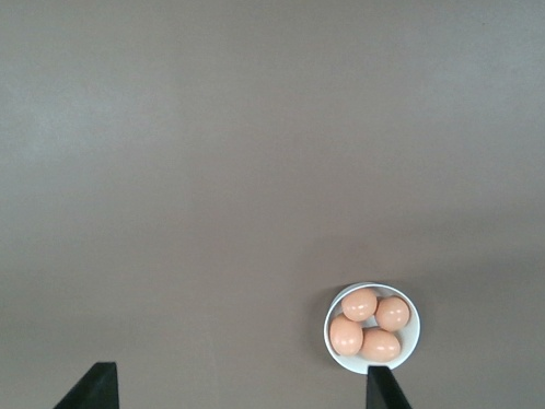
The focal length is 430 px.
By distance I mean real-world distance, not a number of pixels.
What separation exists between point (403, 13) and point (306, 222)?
0.28 m

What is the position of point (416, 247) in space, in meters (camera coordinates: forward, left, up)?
(0.547, -0.187, -0.056)

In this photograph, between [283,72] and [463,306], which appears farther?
[463,306]

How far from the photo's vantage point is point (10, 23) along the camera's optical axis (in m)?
0.51

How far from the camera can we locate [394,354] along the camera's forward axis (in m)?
0.51

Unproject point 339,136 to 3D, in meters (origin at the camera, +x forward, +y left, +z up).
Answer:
(0.529, -0.083, 0.085)

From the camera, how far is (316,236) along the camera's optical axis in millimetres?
545

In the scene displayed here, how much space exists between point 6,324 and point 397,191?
550mm

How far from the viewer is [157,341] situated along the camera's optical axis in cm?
56.6

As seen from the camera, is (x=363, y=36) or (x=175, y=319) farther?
(x=175, y=319)

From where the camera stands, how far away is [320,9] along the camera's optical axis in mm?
509

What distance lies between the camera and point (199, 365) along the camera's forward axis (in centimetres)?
57.0

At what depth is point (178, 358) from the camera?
1.866 ft

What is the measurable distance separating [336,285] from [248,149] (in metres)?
0.21

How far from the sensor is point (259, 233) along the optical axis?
545 mm

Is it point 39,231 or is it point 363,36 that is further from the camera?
point 39,231

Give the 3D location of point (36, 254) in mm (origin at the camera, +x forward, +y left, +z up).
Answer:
(551, 309, -65)

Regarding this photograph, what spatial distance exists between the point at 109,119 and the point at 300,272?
30.8 cm

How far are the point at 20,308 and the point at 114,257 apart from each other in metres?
0.15

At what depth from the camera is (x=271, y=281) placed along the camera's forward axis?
554mm

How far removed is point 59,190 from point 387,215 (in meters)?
0.42
